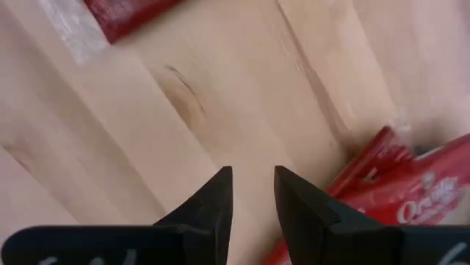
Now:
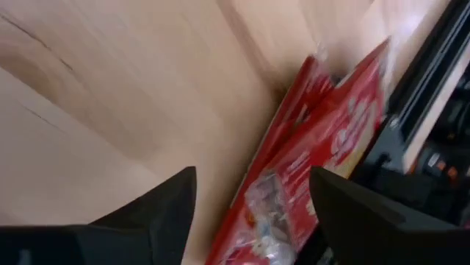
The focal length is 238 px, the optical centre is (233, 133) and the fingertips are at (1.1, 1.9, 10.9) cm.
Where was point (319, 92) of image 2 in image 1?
[394, 160]
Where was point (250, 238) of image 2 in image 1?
out of view
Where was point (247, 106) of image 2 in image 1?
[318, 157]
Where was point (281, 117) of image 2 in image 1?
[348, 173]
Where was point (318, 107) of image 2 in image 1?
[388, 173]
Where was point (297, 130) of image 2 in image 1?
[357, 187]
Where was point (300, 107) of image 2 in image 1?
[369, 169]
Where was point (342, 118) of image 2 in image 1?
[414, 190]
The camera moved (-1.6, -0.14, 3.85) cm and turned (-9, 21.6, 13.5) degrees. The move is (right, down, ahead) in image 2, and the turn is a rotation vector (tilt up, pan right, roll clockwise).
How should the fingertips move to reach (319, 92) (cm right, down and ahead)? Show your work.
Match in image 1: (394, 160)
Lens distortion: small
With the camera's turn undone = (394, 160) rotated by (9, -21.6, -13.5) degrees = (284, 98)
Parallax in x = 284 - 319 = -35 px
Pixels from centre = 284 - 233 = 51 px
Depth = (focal length * move right - pixels from centre * move ahead) / parallax = (238 * (-1.6) - 51 * 3.85) / (-35) = (-380.8 - 196.35) / (-35) = -577.15 / (-35) = 16.5 cm
Right of the camera = (x - centre x) * depth / focal length = (319 - 233) * 16.5 / 238 = 6.0 cm
Down from the camera = (y - centre y) * depth / focal length = (92 - 133) * 16.5 / 238 = -2.8 cm
Offset = (right, down, depth) - fingertips = (6.0, -2.8, 16.5) - (1.1, 1.9, 10.9) = (4.9, -4.7, 5.6) cm
Between the fingers? no
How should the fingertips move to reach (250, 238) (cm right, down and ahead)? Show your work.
Match in image 1: out of view, so can't triangulate
Depth ≈ 15.7 cm
Right of the camera = (x - centre x) * depth / focal length = (250 - 233) * 15.7 / 238 = 1.1 cm
Down from the camera = (y - centre y) * depth / focal length = (238 - 133) * 15.7 / 238 = 6.9 cm
Offset = (right, down, depth) - fingertips = (1.1, 6.9, 15.7) - (1.1, 1.9, 10.9) = (0.0, 5.0, 4.8) cm
Between the fingers? no
